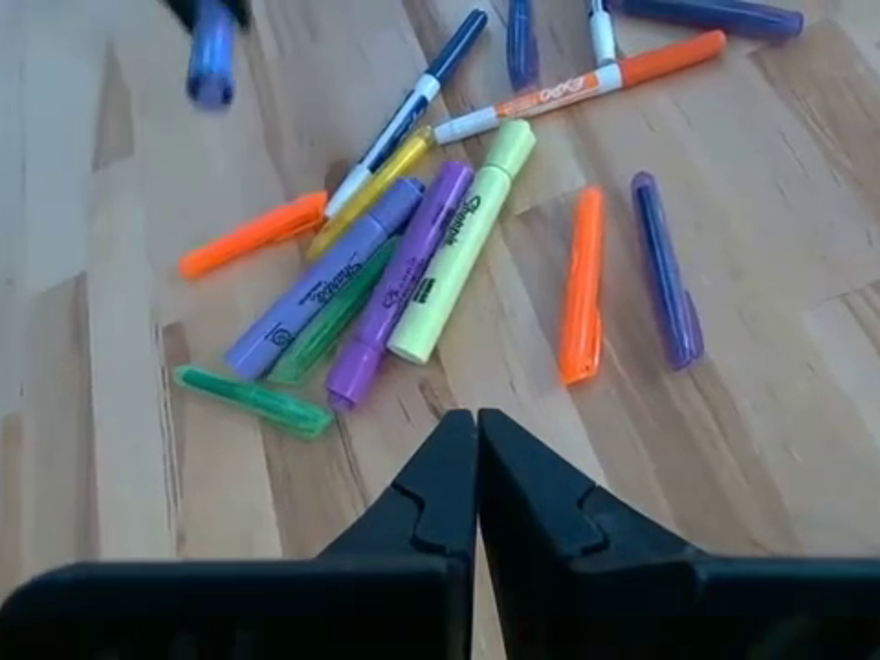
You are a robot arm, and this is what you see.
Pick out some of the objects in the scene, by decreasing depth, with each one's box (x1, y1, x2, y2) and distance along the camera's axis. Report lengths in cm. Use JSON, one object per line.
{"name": "blue and white marker", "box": [326, 9, 488, 218], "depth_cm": 30.1}
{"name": "orange marker", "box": [178, 191, 328, 280], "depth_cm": 29.6}
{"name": "yellow marker", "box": [306, 126, 434, 260], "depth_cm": 29.2}
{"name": "purple highlighter", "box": [224, 178, 424, 380], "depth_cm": 27.0}
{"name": "orange and white marker", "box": [434, 31, 726, 145], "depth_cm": 26.7}
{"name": "green marker", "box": [266, 238, 400, 387], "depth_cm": 26.7}
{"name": "green marker", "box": [174, 365, 334, 438], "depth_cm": 25.3}
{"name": "purple highlighter", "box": [326, 161, 473, 411], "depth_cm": 24.9}
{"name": "green marker", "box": [387, 119, 535, 365], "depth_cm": 24.6}
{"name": "orange marker", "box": [559, 187, 605, 385], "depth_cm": 23.4}
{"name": "purple highlighter", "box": [632, 172, 704, 370], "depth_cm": 22.8}

